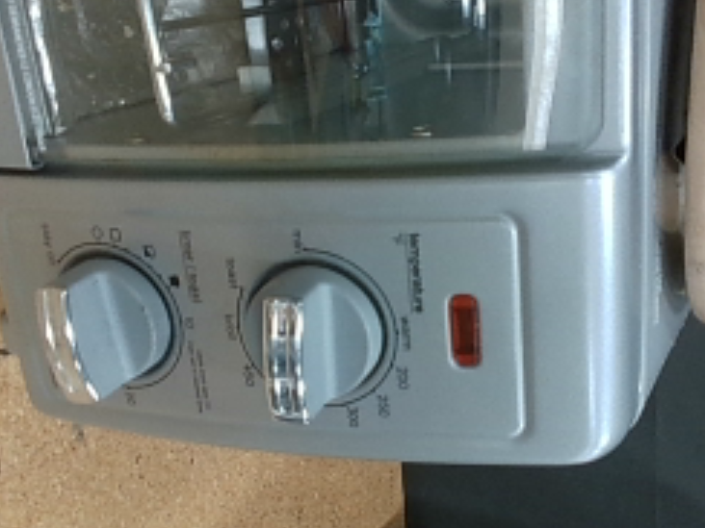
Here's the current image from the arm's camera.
Depth comparison between the spot at pixel (41, 93) and the spot at pixel (611, 111): which is farther?
(1) the spot at pixel (611, 111)
(2) the spot at pixel (41, 93)
(2) the spot at pixel (41, 93)
What's the depth to the spot at pixel (278, 393)?
(1) 16.3 in
(2) 8.3 in
(3) 2.1 in
(4) 4.2 in
(2) 8.3 in
Depth-wise, the spot at pixel (235, 203) or the spot at pixel (299, 503): which comes first?
(1) the spot at pixel (299, 503)
(2) the spot at pixel (235, 203)
(2) the spot at pixel (235, 203)
Estimate the distance that separates the spot at pixel (41, 93) and the spot at pixel (611, 111).
(1) 11.7 in
(2) 6.1 in
(2) 6.1 in
How far does the camera sit from the spot at pixel (102, 180)?
(1) 3.0 in
(2) 5.3 in
(3) 9.3 in
(3) 9.3 in
